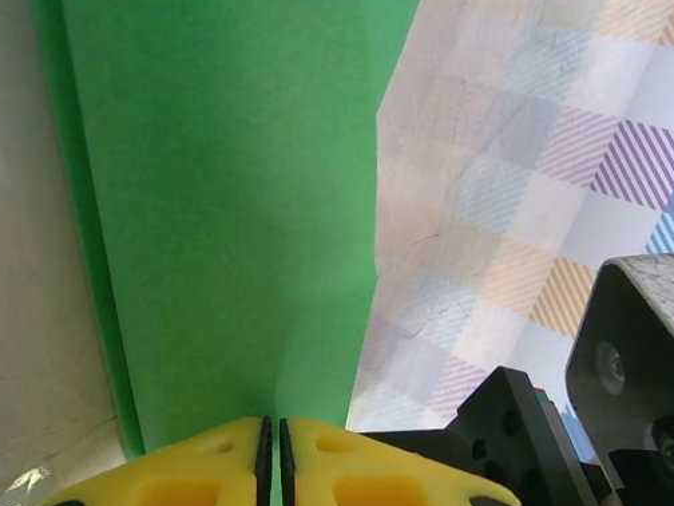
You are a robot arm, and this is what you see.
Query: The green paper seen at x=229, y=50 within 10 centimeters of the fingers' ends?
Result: yes
